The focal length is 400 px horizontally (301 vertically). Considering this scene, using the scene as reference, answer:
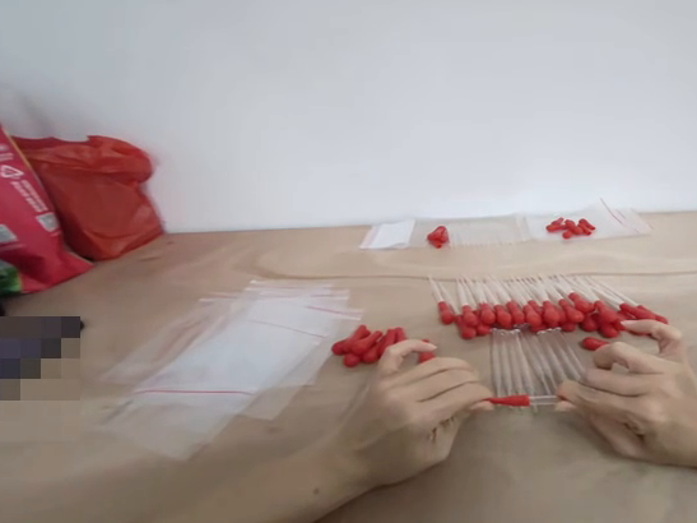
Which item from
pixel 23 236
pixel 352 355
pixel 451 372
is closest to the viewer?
pixel 451 372

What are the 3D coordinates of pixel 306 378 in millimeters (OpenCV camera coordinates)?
(-28, 130, 395)

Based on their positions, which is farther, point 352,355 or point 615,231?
point 615,231

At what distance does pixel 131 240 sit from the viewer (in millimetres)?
771

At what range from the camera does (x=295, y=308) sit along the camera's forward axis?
49.1cm

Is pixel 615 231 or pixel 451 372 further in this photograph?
pixel 615 231

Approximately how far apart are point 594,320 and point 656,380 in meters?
0.141

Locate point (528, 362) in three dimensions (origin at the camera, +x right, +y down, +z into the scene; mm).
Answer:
(153, 119, 335)

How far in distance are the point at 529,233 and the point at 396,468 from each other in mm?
426

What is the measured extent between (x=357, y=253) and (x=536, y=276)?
261 mm

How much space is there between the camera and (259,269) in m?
0.615

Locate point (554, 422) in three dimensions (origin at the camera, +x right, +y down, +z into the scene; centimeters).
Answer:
(14.8, 15.9, 28.4)

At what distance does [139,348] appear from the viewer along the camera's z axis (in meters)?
0.499

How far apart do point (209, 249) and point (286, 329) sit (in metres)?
0.314

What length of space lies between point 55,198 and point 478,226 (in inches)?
22.39

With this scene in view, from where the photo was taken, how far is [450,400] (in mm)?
261

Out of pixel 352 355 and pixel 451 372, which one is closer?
pixel 451 372

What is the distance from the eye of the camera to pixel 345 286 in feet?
1.694

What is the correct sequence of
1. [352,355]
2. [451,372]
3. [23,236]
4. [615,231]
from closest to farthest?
[451,372] → [352,355] → [615,231] → [23,236]

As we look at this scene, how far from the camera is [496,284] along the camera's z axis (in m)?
0.451

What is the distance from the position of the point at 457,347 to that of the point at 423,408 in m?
0.137

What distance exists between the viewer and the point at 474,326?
1.255 ft

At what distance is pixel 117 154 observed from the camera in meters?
0.691
